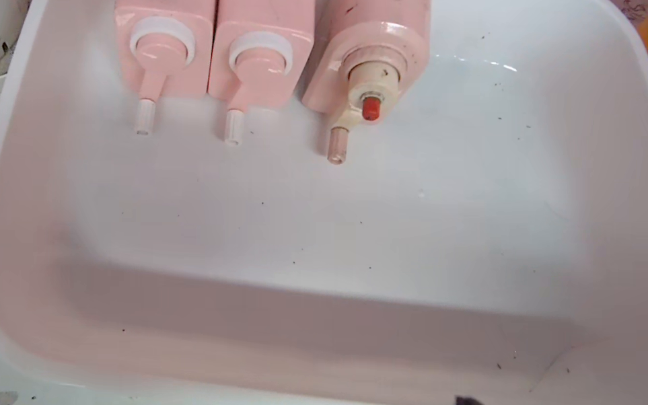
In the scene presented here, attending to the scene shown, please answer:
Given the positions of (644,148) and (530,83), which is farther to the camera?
(530,83)

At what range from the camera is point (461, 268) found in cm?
30.3

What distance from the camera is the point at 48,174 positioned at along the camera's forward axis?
233 mm

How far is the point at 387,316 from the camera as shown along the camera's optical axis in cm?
27.9

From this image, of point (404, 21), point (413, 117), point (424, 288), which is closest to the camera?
point (404, 21)

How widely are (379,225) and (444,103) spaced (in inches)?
4.05

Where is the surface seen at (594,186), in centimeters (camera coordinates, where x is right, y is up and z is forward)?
(16.1, 1.2, 32.2)

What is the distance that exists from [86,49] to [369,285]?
226 mm

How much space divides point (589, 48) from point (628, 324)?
0.499 feet

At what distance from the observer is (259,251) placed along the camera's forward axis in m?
0.266

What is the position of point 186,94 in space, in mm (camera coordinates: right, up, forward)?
(-88, 65, 273)

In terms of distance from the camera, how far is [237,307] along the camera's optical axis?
25.3cm

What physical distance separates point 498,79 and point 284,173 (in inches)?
6.82

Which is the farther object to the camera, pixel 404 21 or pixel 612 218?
pixel 612 218

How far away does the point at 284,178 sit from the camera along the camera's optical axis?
285 millimetres

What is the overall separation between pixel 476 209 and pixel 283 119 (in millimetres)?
135

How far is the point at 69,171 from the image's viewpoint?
9.59 inches

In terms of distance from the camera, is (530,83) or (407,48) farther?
(530,83)

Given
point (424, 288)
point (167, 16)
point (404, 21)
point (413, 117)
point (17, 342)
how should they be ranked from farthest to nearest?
point (413, 117)
point (424, 288)
point (404, 21)
point (167, 16)
point (17, 342)

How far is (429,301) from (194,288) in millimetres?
139

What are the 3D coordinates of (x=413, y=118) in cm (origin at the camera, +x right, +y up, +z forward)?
(5.8, 5.5, 32.6)

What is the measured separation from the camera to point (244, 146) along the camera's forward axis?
0.283m

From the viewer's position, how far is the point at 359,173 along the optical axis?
30.2 cm
